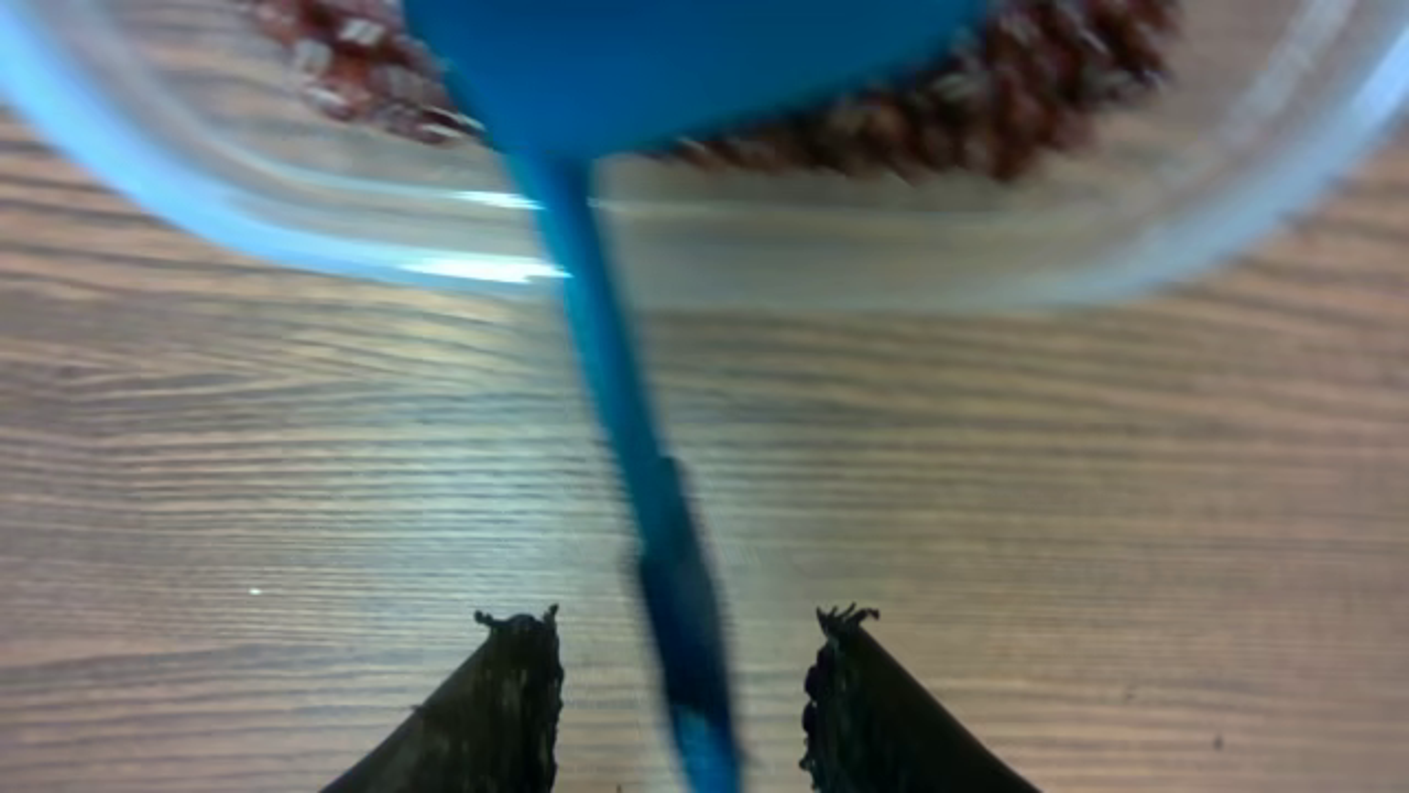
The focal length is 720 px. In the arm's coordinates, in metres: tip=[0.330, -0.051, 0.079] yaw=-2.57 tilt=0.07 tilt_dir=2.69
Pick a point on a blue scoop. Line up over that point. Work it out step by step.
Blue scoop: pixel (784, 56)
Spot straight below the gripper: (688, 371)
Error right in the picture ≈ 0.013 m
Error up in the picture ≈ 0.070 m
Picture right, in the arm's axes = (cos(yaw), sin(yaw)) = (cos(-2.57), sin(-2.57)) = (-0.841, -0.541)
Picture up, in the arm's axes = (-sin(yaw), cos(yaw)) = (0.541, -0.841)
Move = error right × picture right + error up × picture up = 0.013 × (-0.841, -0.541) + 0.070 × (0.541, -0.841) = (0.027, -0.066) m
Goal = tip + move = (0.330, -0.051) + (0.027, -0.066) = (0.357, -0.117) m
Distance to move = √(0.027² + (-0.066)²) = 0.071 m
Lined up before the move (within 0.02 m)? 0.071 ≥ 0.02, so no
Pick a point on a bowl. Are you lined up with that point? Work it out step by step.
Bowl: pixel (324, 194)
Spot straight below the gripper: (688, 371)
Error right in the picture ≈ -0.047 m
Error up in the picture ≈ 0.055 m
Picture right, in the arm's axes = (cos(yaw), sin(yaw)) = (cos(-2.57), sin(-2.57)) = (-0.841, -0.541)
Picture up, in the arm's axes = (-sin(yaw), cos(yaw)) = (0.541, -0.841)
Move = error right × picture right + error up × picture up = -0.047 × (-0.841, -0.541) + 0.055 × (0.541, -0.841) = (0.069, -0.021) m
Goal = tip + move = (0.330, -0.051) + (0.069, -0.021) = (0.399, -0.072) m
Distance to move = √(0.069² + (-0.021)²) = 0.072 m
Lined up (within 0.02 m)? 0.072 ≥ 0.02, so no
